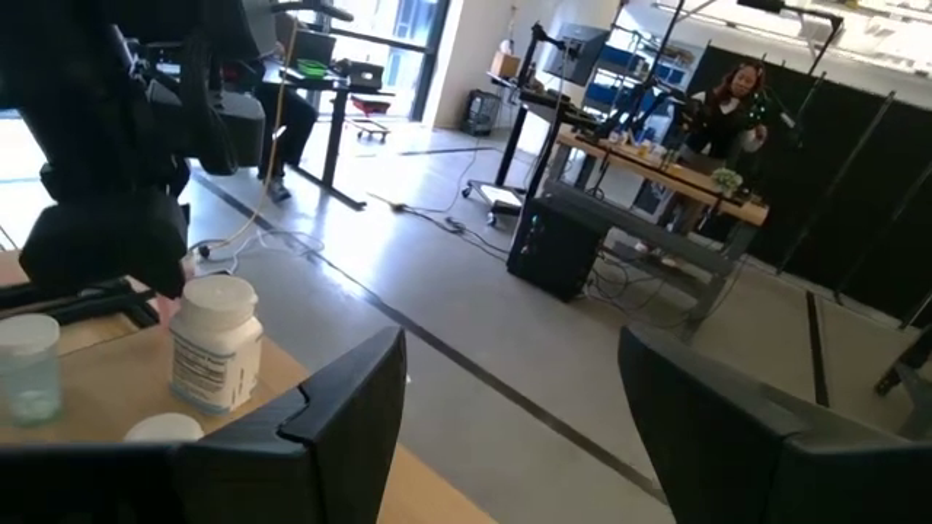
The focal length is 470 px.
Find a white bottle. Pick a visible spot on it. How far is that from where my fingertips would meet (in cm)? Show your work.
Where the fingertips would meet: at (521, 342), depth ~ 10.9 cm
White bottle: at (214, 325), depth ~ 28.1 cm
Forward = object depth - fingertip depth = 28.1 - 10.9 = 17.2 cm
Right of the fingertips ~ -16.7 cm
Down from the fingertips ~ 1.9 cm
Straight-line distance = sqrt(forward**2 + right**2 + down**2) = sqrt(17.2**2 + (-16.7)**2 + 1.9**2) = 24.0 cm
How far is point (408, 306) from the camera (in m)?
2.273
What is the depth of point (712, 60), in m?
3.777
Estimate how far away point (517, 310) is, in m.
2.518
